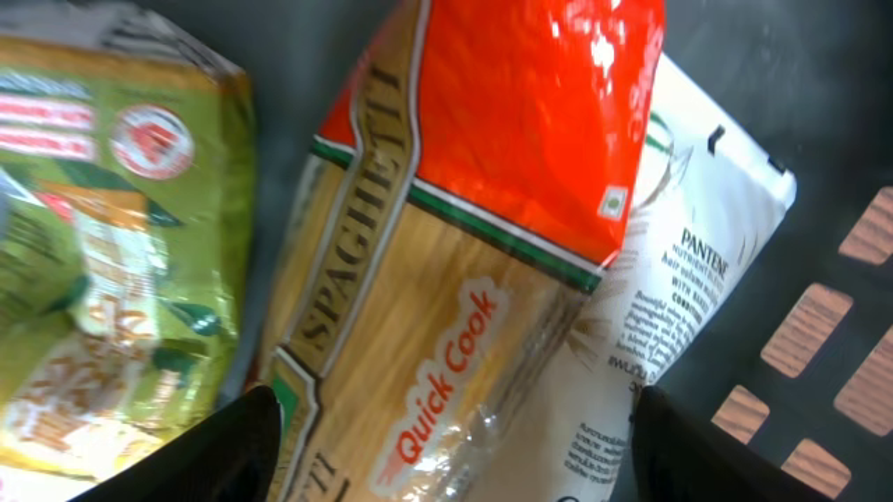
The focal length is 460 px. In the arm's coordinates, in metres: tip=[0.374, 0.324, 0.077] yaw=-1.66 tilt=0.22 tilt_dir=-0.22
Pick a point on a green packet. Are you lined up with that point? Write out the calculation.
Green packet: at (129, 119)
Where the gripper would land: (443, 412)
Gap right in the image: about -0.065 m
Gap up in the image: about 0.059 m
Image right, in the arm's axes = (cos(yaw), sin(yaw)) = (cos(-1.66), sin(-1.66)) = (-0.089, -0.996)
Image up, in the arm's axes = (-sin(yaw), cos(yaw)) = (0.996, -0.089)
Move = gap right * image right + gap up * image up = -0.065 * (-0.089, -0.996) + 0.059 * (0.996, -0.089) = (0.065, 0.059) m
Target = tip + move = (0.374, 0.324) + (0.065, 0.059) = (0.439, 0.383) m
Length of the move = sqrt(0.065^2 + 0.059^2) = 0.088 m
Lined up (within 0.02 m)? 0.088 >= 0.02, so no
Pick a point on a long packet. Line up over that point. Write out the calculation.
Long packet: at (454, 243)
Where the gripper would land: (443, 412)
Gap right in the image: about 0.002 m
Gap up in the image: about 0.036 m
Image right, in the arm's axes = (cos(yaw), sin(yaw)) = (cos(-1.66), sin(-1.66)) = (-0.089, -0.996)
Image up, in the arm's axes = (-sin(yaw), cos(yaw)) = (0.996, -0.089)
Move = gap right * image right + gap up * image up = 0.002 * (-0.089, -0.996) + 0.036 * (0.996, -0.089) = (0.036, -0.005) m
Target = tip + move = (0.374, 0.324) + (0.036, -0.005) = (0.410, 0.319) m
Length of the move = sqrt(0.036^2 + (-0.005)^2) = 0.036 m
Already lined up (within 0.02 m)? 0.036 >= 0.02, so no
